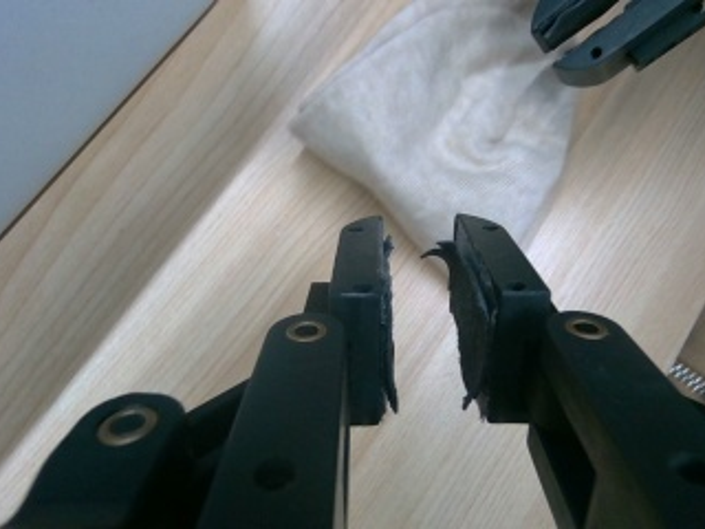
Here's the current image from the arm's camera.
How far into the scene is pixel (62, 272), counting from the camera? Use a full sentence.
Answer: The scene depth at pixel (62, 272) is 16.1 centimetres.
What is the true 3D distance from pixel (659, 153) to pixel (16, 322)? Use a full sentence.
Answer: The straight-line distance between pixel (659, 153) and pixel (16, 322) is 24.7 centimetres.
Distance of pixel (523, 60) relative to pixel (371, 342)? Use a full sentence.
Answer: Pixel (523, 60) lies at a distance from pixel (371, 342) of about 13.4 centimetres.
Relative to the camera, is pixel (371, 342) nearer than pixel (16, 322)? Return a boolean.
Answer: True
Find the difference in distance from the camera, pixel (659, 153) versus pixel (51, 309). Use a full sentence.
Answer: From the camera, pixel (659, 153) is more distant than pixel (51, 309) by 3.3 centimetres.
What's the depth to pixel (397, 62)? Use a full sentence.
Answer: The picture puts pixel (397, 62) at a depth of 14.8 centimetres.
How far does the camera sit from pixel (523, 60)? Use a full sentence.
Answer: The z-distance from the camera to pixel (523, 60) is 16.7 centimetres.
